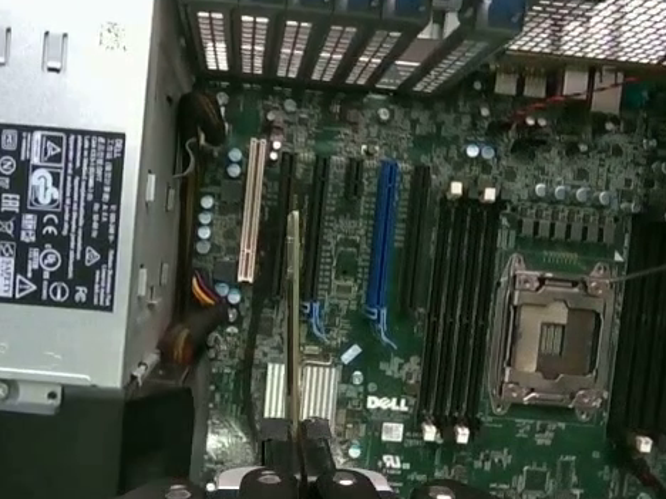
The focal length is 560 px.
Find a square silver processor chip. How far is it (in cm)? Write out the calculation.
Location: (551, 339)
Edge pixels: (546, 403), (556, 274)
Size in the image = √((556 - 546)² + (403 - 274)²) = 129 px
Physical size ≈ 8.2 cm
Depth = focal length × physical size / size in the image = 560 × 8.2 / 129 = 35.6 cm
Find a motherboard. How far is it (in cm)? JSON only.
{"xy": [471, 216], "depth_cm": 34.8}
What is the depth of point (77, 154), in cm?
20.1
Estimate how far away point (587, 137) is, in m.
0.352
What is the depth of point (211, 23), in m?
0.262
